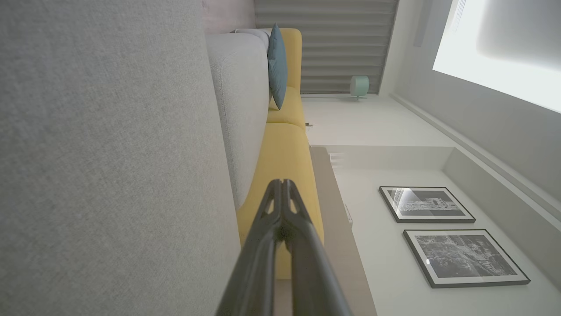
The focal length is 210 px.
Which is closer to the camera if you compare the surface at (x=227, y=153) and the surface at (x=131, y=158)?
Answer: surface at (x=131, y=158)
From the camera's point of view, is the surface at (x=331, y=184) more than 30 inches away? Yes or no?
Answer: yes
Distance from the surface at (x=227, y=153) to the surface at (x=454, y=137)? [inches] Just the number.
Answer: 100.1
Compare the surface at (x=454, y=137) with the surface at (x=80, y=287): which one is closer to the camera?
Answer: surface at (x=80, y=287)
If I'm looking through this camera, how far away is the surface at (x=73, y=88)? [inches] Just the number.
Answer: 4.9
Tell me how far into the scene the surface at (x=359, y=128) sits, measured from the camera. [inches] Just the number.
Answer: 96.0
